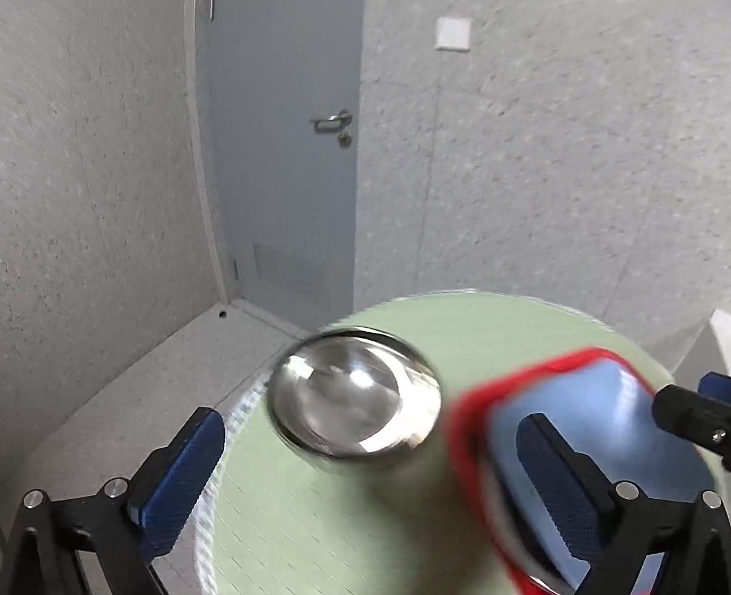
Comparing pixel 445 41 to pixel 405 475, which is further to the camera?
pixel 445 41

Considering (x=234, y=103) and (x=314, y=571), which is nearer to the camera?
(x=314, y=571)

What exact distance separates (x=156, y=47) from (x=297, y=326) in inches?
61.25

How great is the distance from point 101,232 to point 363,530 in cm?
162.3

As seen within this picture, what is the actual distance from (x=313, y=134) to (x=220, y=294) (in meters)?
1.278

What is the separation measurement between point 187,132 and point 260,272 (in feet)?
2.688

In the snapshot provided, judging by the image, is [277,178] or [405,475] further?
[277,178]

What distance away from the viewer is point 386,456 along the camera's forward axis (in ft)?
0.967

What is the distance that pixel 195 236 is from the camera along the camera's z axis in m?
1.745

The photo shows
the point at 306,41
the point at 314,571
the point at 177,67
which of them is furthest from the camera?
the point at 177,67

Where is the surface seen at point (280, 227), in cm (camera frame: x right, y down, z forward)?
(-36.4, -30.1, 147.3)

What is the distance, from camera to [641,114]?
1.511ft

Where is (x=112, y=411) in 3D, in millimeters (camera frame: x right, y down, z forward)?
(-1251, 541, 1354)

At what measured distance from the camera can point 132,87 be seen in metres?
1.073

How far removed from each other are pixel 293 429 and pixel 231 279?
1831 mm

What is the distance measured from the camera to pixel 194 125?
4.679 ft

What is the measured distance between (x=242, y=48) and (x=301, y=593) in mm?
1540

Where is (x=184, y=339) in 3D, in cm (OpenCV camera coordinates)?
(-101.1, 22.4, 179.6)

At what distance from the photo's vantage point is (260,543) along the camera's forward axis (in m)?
0.219

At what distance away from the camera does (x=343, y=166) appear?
110.4cm

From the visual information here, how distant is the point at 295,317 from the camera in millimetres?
1759

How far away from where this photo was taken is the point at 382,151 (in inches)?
36.83

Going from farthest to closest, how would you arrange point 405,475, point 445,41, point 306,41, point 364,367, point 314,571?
point 306,41 > point 445,41 > point 364,367 > point 405,475 > point 314,571
